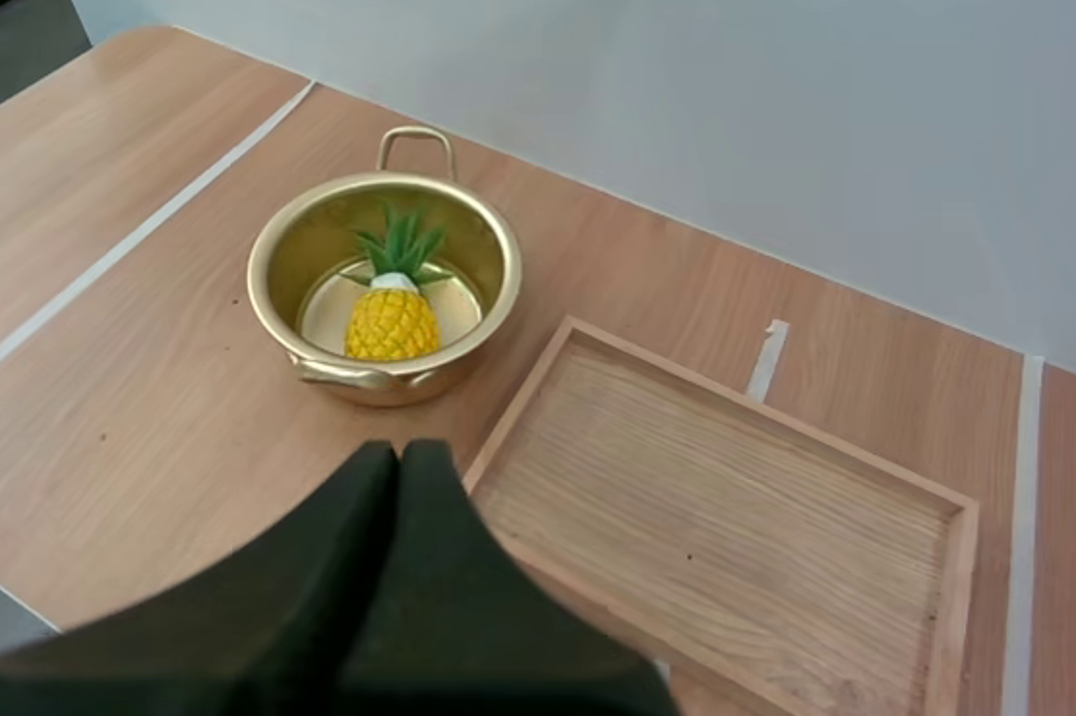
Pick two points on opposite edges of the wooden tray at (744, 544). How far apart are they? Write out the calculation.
Physical size ≈ 25.9 cm
Edges: (493, 437), (962, 652)
Size in the image = √((962 − 493)² + (652 − 437)²) = 516 px
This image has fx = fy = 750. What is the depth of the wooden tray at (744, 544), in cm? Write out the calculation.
Depth = focal length × physical size / size in the image = 750 × 25.9 / 516 = 37.6 cm
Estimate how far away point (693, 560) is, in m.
0.408
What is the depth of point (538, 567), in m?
0.388
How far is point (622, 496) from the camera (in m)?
0.431
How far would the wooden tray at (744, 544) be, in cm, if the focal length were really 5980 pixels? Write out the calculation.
Depth = focal length × physical size / size in the image = 5980 × 25.9 / 516 = 300.2 cm
